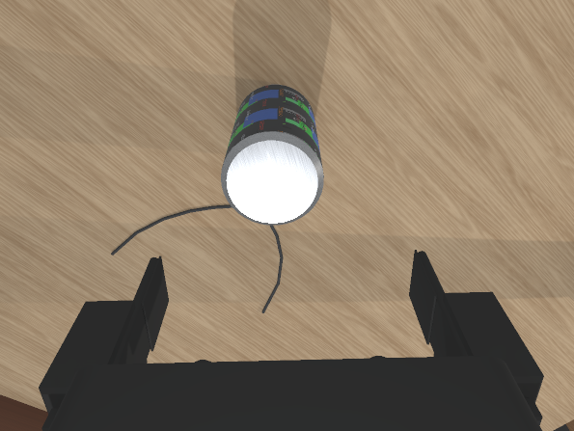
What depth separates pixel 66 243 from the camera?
1.558 feet

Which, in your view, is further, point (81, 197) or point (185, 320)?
point (185, 320)

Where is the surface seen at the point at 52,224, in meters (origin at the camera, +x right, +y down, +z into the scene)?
(-0.223, 0.008, 0.464)

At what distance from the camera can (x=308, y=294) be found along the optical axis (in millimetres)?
506

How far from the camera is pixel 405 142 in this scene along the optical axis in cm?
42.5

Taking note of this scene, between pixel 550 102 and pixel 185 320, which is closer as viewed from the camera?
pixel 550 102

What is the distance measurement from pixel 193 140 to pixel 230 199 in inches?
5.09

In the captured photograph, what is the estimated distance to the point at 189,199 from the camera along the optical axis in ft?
1.48

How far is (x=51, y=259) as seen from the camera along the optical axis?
1.589ft

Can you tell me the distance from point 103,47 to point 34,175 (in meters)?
0.14

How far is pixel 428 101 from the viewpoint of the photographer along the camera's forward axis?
0.41m

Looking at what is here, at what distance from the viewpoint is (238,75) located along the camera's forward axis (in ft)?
1.30

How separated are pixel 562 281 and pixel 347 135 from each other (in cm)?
27.6

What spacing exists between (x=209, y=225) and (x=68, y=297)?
17.7 cm

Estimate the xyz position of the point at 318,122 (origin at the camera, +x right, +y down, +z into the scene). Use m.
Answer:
(0.027, -0.079, 0.416)

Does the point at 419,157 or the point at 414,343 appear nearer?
the point at 419,157

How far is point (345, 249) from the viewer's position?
1.570 ft

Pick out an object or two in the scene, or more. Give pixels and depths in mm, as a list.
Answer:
- can (273,157): 300 mm
- block (12,424): 559 mm
